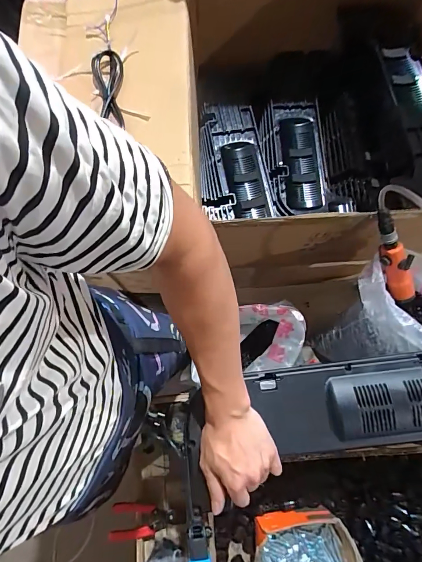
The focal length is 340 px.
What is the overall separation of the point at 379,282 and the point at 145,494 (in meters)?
0.696

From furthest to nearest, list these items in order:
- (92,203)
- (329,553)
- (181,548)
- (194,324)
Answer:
(181,548) → (329,553) → (194,324) → (92,203)

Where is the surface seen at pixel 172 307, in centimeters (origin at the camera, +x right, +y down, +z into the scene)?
(-3.9, 2.7, 34.8)

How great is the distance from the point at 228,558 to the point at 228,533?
4.5cm

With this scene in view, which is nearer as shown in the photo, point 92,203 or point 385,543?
point 92,203

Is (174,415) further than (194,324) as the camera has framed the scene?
Yes

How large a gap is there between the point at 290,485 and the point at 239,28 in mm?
1095

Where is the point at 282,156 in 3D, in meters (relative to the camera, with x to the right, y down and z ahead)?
(0.180, -0.316, 0.877)

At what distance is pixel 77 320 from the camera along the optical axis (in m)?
0.353

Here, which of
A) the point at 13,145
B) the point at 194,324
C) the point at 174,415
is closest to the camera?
the point at 13,145

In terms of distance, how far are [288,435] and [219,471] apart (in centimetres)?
11.5

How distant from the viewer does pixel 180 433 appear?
51.9 centimetres

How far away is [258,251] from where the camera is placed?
73.9cm

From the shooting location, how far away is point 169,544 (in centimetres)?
75.3

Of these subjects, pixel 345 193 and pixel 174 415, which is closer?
pixel 174 415

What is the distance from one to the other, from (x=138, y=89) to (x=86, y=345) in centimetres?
58.4

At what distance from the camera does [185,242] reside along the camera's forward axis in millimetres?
307

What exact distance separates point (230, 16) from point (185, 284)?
904 mm

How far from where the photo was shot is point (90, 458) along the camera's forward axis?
345 mm

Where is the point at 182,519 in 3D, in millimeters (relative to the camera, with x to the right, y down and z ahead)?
(-64, 539, 769)

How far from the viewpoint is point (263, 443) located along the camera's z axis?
1.461 ft

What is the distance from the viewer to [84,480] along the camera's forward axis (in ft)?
1.143

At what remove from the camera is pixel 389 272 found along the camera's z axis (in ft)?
2.122
